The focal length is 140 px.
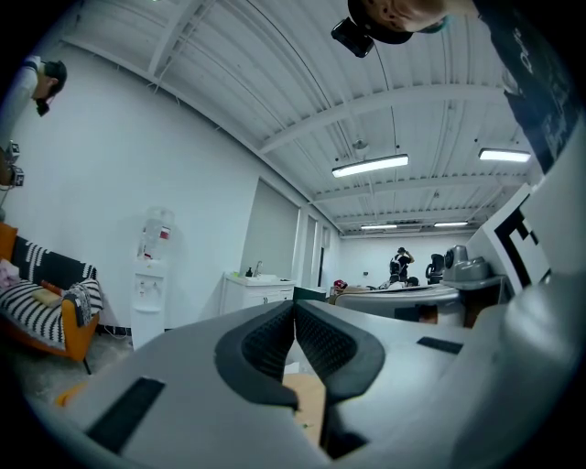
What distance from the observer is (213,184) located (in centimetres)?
158.4

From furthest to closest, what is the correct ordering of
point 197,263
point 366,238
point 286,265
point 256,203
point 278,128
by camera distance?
1. point 366,238
2. point 286,265
3. point 256,203
4. point 278,128
5. point 197,263

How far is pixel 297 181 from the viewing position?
9.307 ft

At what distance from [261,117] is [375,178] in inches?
92.33

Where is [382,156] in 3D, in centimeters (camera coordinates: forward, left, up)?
(186.5, -146.9, 127.2)

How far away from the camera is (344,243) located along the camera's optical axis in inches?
183.39

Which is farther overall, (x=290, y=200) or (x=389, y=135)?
(x=290, y=200)

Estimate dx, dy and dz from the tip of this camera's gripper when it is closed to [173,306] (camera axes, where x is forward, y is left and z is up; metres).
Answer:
(1.003, 1.282, -0.727)

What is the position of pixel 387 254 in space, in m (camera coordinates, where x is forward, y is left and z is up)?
(3.926, -3.061, -0.658)

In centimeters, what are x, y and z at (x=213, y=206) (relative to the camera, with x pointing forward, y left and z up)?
(159.3, 98.8, 34.3)

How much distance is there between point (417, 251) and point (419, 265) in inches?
17.82

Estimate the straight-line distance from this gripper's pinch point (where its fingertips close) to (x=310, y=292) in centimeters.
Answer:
233.9

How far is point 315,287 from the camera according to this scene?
12.905 ft

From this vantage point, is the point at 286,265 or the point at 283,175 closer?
the point at 283,175

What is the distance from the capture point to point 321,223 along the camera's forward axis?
168.16 inches

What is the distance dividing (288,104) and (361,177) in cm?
191.3

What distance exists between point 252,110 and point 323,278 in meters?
4.438

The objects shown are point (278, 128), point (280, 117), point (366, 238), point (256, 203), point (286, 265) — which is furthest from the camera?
point (366, 238)

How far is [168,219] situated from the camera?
101.2 cm

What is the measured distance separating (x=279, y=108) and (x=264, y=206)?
1.566m

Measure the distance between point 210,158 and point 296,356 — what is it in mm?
2288

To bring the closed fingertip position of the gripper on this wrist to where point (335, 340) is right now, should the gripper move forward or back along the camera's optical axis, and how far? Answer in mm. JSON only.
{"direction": "back", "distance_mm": 42}

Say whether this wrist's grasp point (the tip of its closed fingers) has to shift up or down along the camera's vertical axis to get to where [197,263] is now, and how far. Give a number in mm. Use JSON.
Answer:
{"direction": "down", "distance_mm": 287}

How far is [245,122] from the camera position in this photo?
1.633 m

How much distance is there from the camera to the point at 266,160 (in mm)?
2168

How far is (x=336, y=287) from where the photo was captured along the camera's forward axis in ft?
12.299
